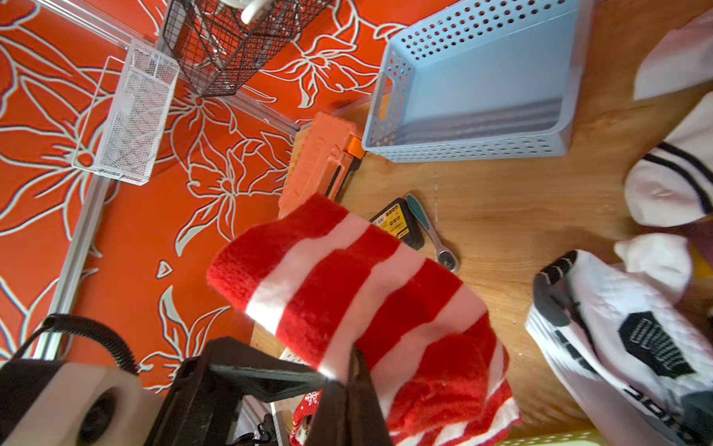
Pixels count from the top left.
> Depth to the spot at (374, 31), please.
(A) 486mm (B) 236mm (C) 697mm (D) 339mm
A
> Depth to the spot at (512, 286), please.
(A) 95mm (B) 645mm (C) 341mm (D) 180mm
C
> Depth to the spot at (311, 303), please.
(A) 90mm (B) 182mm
A
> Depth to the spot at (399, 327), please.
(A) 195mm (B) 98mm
B
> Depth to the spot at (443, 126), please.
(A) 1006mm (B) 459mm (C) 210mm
B
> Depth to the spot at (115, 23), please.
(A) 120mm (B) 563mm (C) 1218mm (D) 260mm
B
